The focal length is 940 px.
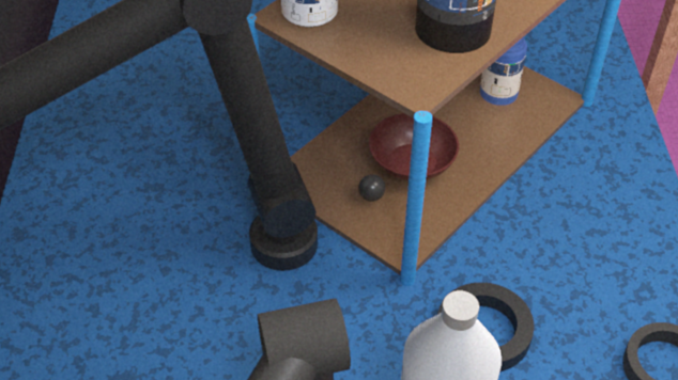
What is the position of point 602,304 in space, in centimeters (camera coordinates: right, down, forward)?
(33.0, 14.4, 116.2)

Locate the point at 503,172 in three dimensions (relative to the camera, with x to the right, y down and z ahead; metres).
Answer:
(0.230, -0.025, 1.303)

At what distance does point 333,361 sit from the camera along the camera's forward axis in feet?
2.65

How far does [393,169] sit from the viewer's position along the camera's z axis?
4.265ft

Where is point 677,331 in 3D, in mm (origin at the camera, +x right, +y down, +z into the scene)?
(404, 169, 1107)

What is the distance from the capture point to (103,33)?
879 mm

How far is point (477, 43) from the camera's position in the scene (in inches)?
41.17

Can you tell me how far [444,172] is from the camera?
4.272ft

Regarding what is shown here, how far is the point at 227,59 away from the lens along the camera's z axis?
941 mm

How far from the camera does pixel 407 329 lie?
1.14 metres

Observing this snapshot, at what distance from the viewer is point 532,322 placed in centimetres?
111.5

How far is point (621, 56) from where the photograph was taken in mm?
1491

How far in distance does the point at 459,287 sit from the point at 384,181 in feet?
0.69
